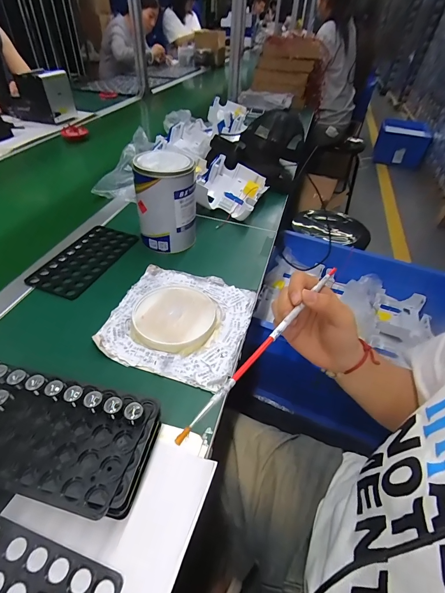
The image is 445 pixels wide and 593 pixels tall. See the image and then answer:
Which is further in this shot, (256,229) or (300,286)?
(256,229)

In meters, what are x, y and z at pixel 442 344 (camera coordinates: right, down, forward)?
(0.259, 0.057, 0.370)

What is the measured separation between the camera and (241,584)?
0.66m

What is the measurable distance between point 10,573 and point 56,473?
0.08 meters

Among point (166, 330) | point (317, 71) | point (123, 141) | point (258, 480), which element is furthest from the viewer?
point (123, 141)

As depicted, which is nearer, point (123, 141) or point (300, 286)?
point (300, 286)

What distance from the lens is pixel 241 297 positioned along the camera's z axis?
509 mm

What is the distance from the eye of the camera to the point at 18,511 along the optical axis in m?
0.29

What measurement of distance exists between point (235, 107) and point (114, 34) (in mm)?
1216

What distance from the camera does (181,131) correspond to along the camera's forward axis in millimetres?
979

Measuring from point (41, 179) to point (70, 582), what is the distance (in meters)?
1.71

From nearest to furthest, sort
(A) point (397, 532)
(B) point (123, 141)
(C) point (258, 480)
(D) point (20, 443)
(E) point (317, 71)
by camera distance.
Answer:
(A) point (397, 532)
(D) point (20, 443)
(C) point (258, 480)
(E) point (317, 71)
(B) point (123, 141)

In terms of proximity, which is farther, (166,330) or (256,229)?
(256,229)

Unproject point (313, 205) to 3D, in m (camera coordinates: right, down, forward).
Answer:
(0.597, -0.597, 2.067)

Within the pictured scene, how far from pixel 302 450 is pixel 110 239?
505mm

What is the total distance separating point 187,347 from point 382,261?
2.347ft

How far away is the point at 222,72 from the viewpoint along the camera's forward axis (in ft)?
7.82

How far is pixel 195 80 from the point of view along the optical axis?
2.24 m

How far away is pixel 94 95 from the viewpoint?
1.44 m

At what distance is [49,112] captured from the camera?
3.519 ft

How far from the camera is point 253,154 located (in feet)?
2.71

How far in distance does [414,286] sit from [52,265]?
0.92 m

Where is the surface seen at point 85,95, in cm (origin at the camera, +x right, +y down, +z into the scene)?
(-63.6, -93.5, 146.1)
